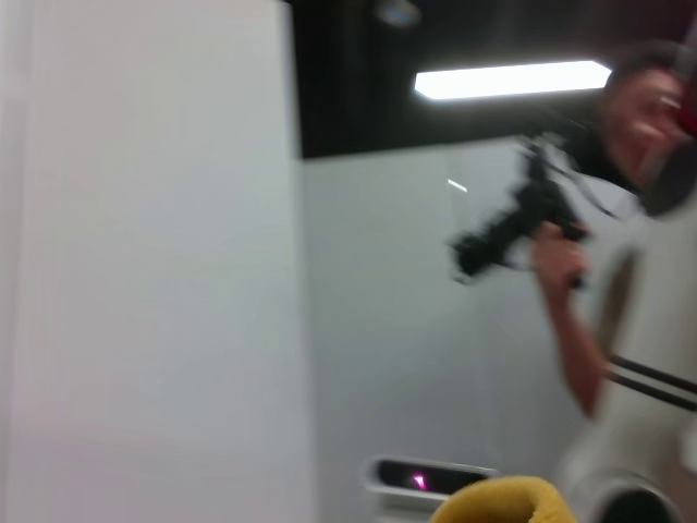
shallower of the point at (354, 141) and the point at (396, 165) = The point at (396, 165)
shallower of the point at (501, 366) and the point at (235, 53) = The point at (235, 53)
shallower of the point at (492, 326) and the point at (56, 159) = The point at (56, 159)
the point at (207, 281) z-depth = 0.9 m
